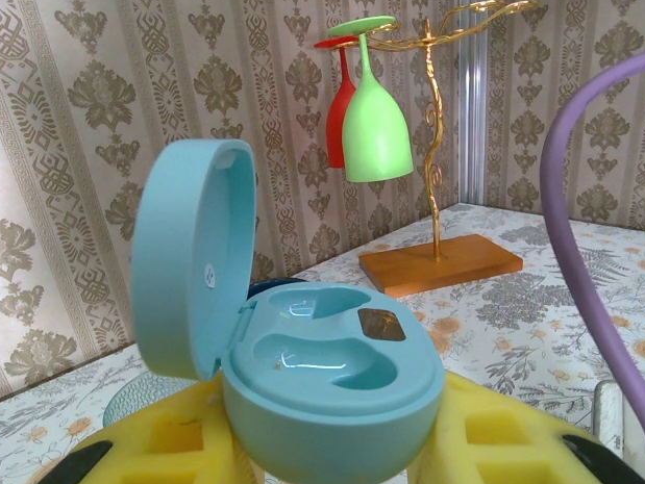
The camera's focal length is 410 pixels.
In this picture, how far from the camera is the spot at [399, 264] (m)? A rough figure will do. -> 0.61 m
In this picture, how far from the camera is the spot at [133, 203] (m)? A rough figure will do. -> 0.50 m
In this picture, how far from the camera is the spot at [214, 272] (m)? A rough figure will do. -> 0.09 m
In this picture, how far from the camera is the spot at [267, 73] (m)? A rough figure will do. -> 0.58 m
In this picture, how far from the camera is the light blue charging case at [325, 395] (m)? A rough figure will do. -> 0.06 m
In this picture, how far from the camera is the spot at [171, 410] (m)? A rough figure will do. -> 0.07 m
